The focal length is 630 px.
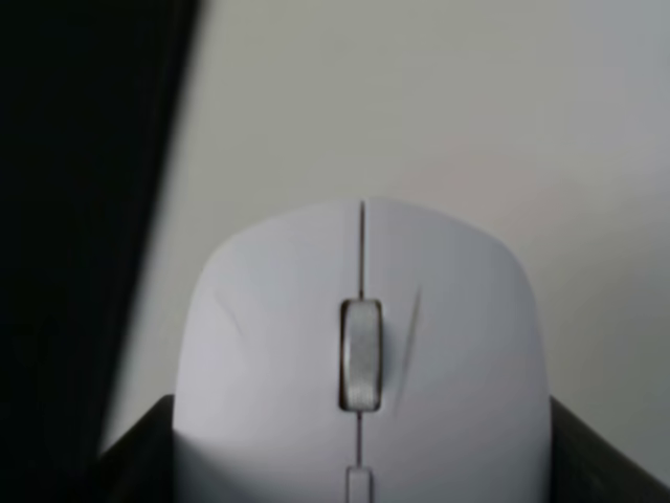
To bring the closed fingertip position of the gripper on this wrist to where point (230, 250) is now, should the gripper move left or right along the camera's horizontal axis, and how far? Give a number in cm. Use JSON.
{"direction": "left", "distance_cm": 2.1}

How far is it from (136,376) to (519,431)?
0.441 ft

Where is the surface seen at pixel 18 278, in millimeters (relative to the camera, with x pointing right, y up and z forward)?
(-92, -7, 186)

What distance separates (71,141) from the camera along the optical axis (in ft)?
0.577

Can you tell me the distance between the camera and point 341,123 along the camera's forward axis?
172 millimetres

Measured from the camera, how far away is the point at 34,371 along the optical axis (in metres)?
0.194

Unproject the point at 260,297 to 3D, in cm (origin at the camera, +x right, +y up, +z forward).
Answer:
(-1.1, -0.6, 9.3)

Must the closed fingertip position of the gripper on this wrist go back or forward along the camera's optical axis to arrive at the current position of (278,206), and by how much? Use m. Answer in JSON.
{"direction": "forward", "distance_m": 0.059}

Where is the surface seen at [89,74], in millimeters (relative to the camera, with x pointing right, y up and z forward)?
(-65, 49, 171)

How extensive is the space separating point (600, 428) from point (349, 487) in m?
0.047

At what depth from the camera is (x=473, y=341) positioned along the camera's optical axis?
0.089 metres

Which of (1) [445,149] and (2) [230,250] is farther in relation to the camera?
(1) [445,149]

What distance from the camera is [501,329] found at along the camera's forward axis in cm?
9.1

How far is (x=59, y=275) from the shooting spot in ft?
0.609

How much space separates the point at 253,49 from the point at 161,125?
0.107 feet

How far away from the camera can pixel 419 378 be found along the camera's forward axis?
0.088 metres

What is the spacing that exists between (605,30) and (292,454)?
0.447 feet

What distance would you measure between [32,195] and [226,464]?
12.3cm

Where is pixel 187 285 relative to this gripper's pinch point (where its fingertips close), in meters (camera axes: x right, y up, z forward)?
(-0.047, 0.022, 0.065)

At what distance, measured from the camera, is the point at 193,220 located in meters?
0.181

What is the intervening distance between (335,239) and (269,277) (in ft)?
0.037

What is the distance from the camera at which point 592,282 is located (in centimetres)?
17.9

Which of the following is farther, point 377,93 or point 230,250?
point 377,93

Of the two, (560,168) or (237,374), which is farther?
(560,168)

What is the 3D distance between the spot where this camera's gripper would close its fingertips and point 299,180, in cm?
7.8
